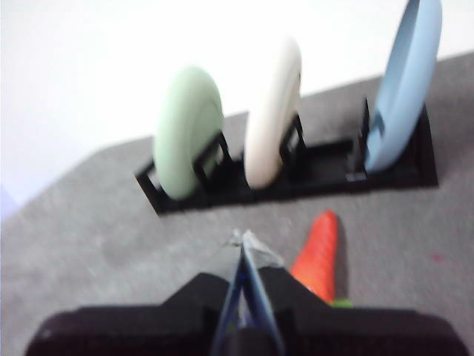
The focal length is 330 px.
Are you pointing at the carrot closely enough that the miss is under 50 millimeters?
No.
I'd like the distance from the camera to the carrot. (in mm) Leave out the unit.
285
